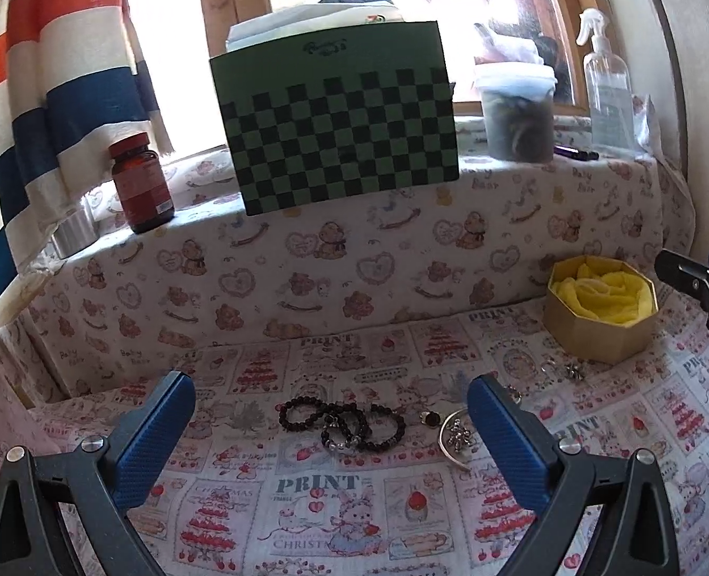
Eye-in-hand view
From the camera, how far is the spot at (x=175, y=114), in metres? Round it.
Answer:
The spot at (x=175, y=114) sits about 0.37 metres away.
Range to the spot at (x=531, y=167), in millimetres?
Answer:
Depth: 267 millimetres.
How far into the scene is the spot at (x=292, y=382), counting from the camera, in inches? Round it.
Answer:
Roughly 11 inches.
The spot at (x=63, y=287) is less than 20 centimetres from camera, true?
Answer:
Nope.
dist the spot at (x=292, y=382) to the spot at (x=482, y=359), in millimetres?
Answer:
About 168 millimetres.
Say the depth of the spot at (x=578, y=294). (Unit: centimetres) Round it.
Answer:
Estimated at 27 centimetres.
